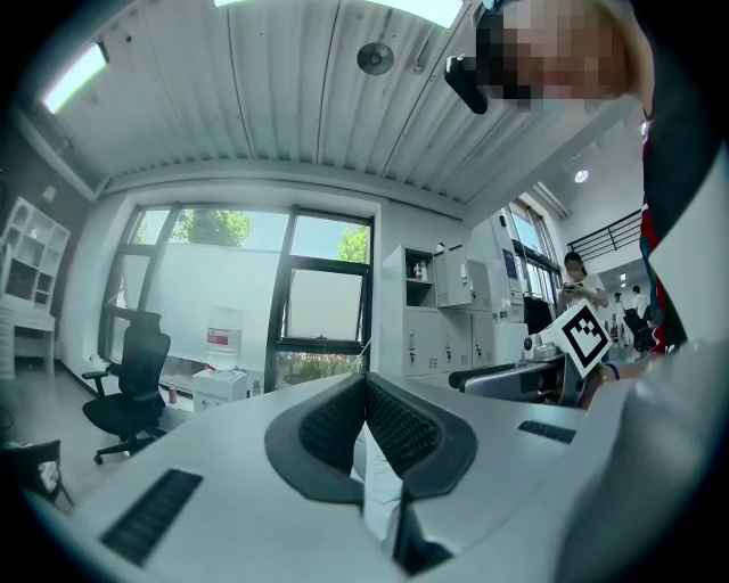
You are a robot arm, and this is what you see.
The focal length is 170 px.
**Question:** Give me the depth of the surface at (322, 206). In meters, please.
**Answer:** 2.058 m

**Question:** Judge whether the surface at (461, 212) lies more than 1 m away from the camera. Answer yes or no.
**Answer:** yes

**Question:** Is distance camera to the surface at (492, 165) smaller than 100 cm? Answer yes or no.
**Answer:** no

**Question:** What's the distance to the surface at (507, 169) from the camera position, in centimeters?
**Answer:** 153.9 cm

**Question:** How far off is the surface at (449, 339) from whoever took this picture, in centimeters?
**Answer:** 122.6 cm

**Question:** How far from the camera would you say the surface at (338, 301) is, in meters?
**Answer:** 2.010 m

